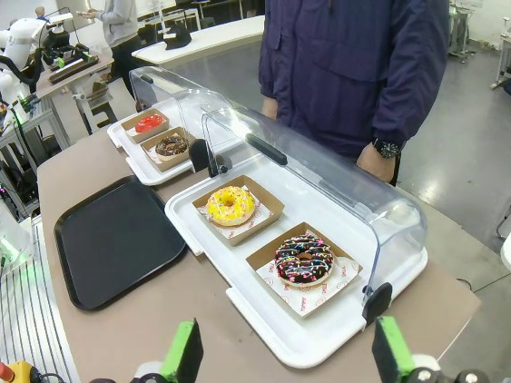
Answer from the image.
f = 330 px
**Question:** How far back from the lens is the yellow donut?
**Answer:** 0.636 meters.

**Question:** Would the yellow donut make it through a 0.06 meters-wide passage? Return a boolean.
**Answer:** False

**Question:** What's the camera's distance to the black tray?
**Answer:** 0.643 meters.

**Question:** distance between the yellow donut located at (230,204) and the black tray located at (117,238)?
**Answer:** 0.258 meters.

